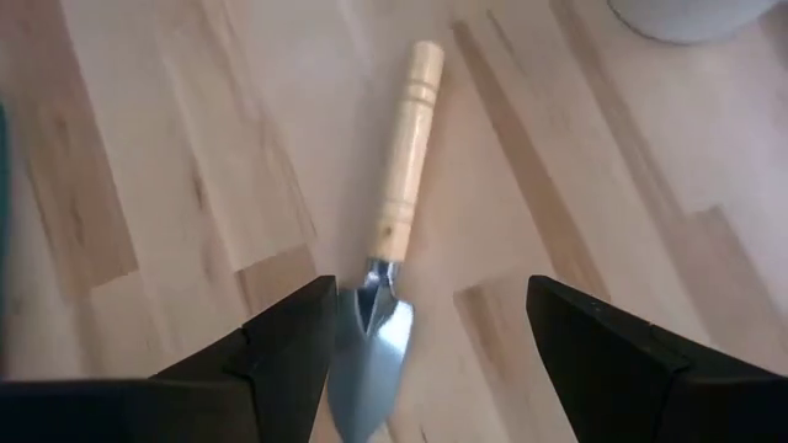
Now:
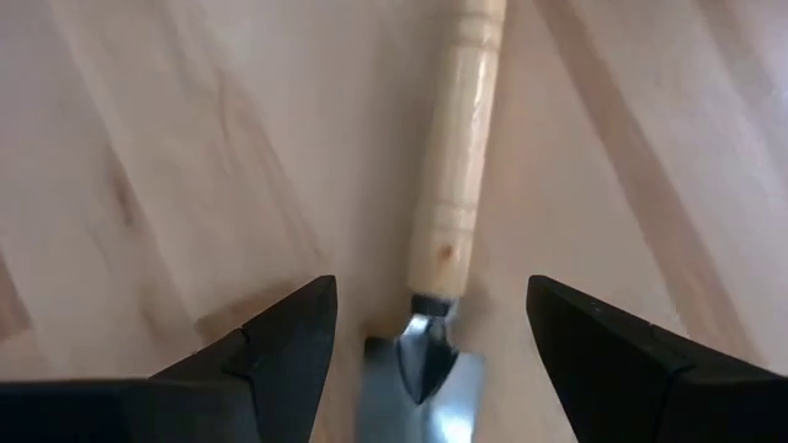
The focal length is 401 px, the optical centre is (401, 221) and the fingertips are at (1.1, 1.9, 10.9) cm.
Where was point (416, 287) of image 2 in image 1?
[370, 254]
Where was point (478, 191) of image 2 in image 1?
[415, 193]
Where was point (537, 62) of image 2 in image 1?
[465, 111]
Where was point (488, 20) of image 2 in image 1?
[425, 85]
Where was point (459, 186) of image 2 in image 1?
[400, 190]
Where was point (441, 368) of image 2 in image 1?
[385, 310]
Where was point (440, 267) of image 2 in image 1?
[383, 241]
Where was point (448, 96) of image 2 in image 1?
[396, 131]
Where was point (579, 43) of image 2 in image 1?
[499, 102]
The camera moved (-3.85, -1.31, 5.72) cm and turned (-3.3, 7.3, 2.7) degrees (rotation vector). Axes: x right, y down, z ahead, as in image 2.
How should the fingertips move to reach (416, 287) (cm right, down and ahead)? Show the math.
Same point in image 1: (370, 254)
Lens distortion: small
Without the rotation = (370, 254) rotated by (3.3, -7.3, -2.7) degrees = (319, 234)
Disparity in x = 319 − 416 = -97 px
Pixels from centre = 319 − 401 = -82 px
Depth = (focal length × move right − pixels from centre × move ahead) / disparity = (401 × (-3.85) − (-82) × 5.72) / (-97) = (-1543.85 − (-469.04)) / (-97) = -1074.81 / (-97) = 11.1 cm
Right of the camera = (x − centre x) × depth / focal length = (416 − 401) × 11.1 / 401 = 0.4 cm
Down from the camera = (y − centre y) × depth / focal length = (287 − 221) × 11.1 / 401 = 1.8 cm
Offset = (right, down, depth) − fingertips = (0.4, 1.8, 11.1) − (1.1, 1.9, 10.9) = (-0.7, -0.1, 0.2) cm
Is that point where the fingertips would close? yes
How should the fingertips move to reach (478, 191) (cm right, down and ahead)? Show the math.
Same point in image 1: (415, 193)
Lens distortion: small
Without the rotation = (415, 193) rotated by (3.3, -7.3, -2.7) degrees = (362, 170)
Disparity in x = 362 − 478 = -116 px
Pixels from centre = 362 − 401 = -39 px
Depth = (focal length × move right − pixels from centre × move ahead) / disparity = (401 × (-3.85) − (-39) × 5.72) / (-116) = (-1543.85 − (-223.08)) / (-116) = -1320.77 / (-116) = 11.4 cm
Right of the camera = (x − centre x) × depth / focal length = (478 − 401) × 11.4 / 401 = 2.2 cm
Down from the camera = (y − centre y) × depth / focal length = (191 − 221) × 11.4 / 401 = -0.9 cm
Offset = (right, down, depth) − fingertips = (2.2, -0.9, 11.4) − (1.1, 1.9, 10.9) = (1.1, -2.8, 0.5) cm
Is that point where the fingertips would close? no
